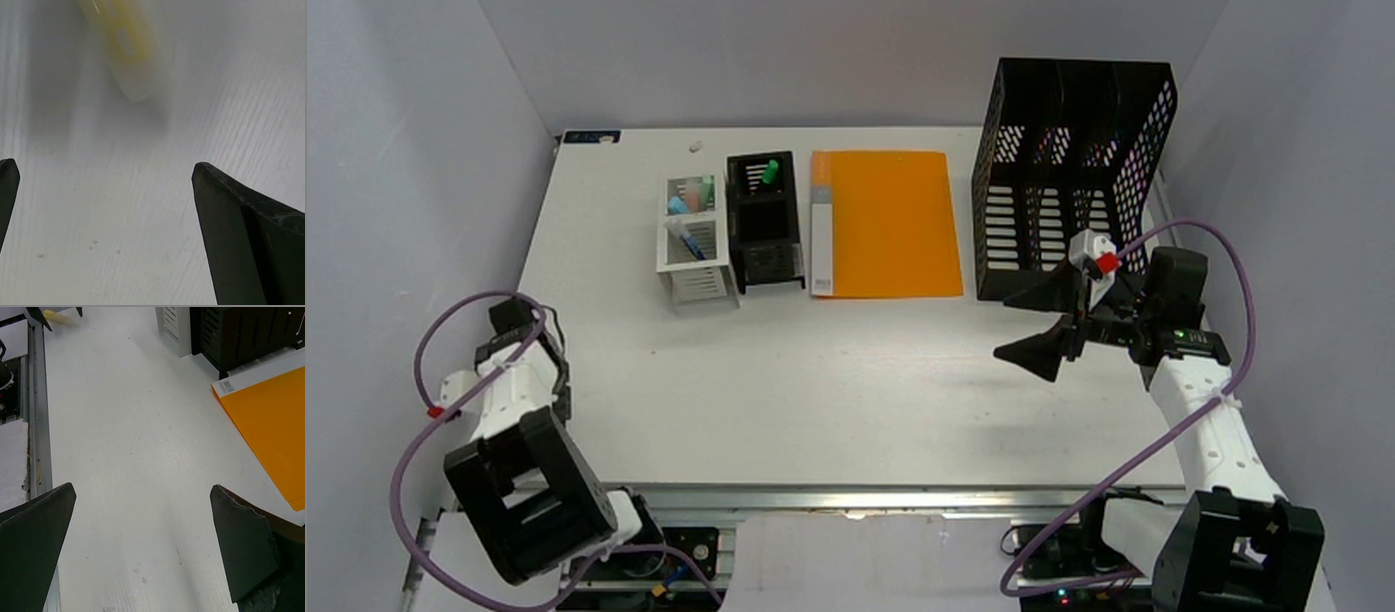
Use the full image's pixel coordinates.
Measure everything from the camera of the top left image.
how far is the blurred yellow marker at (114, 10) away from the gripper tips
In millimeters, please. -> about 69 mm
